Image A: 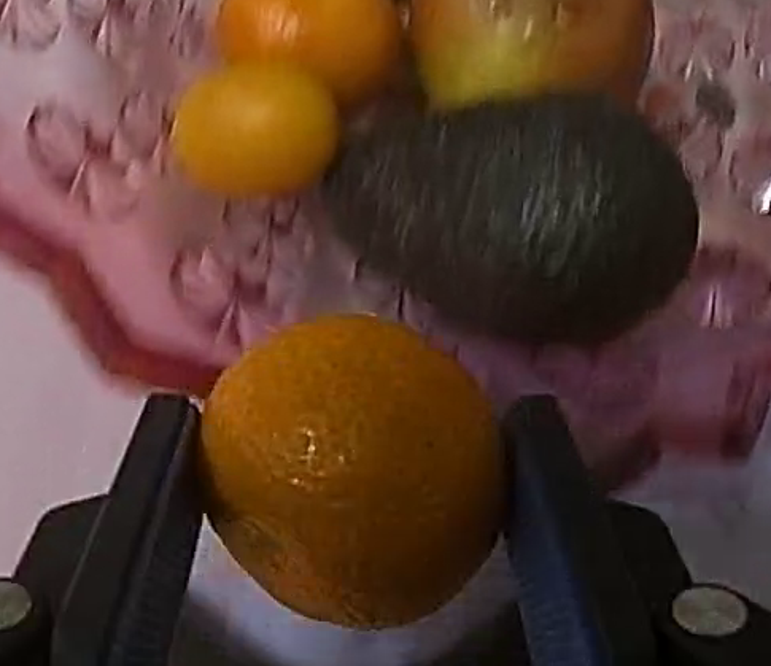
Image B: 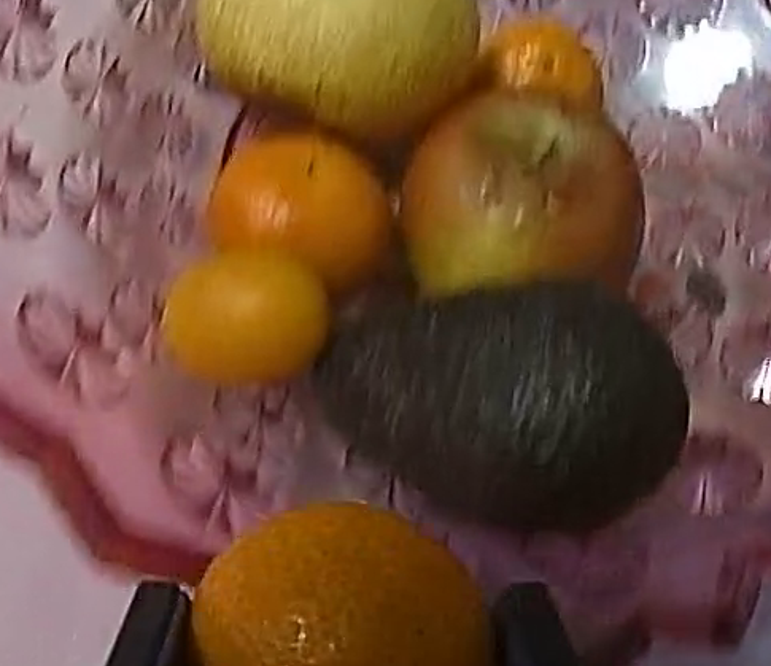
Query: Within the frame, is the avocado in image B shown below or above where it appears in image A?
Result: Below
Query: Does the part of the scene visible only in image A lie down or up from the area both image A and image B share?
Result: Down
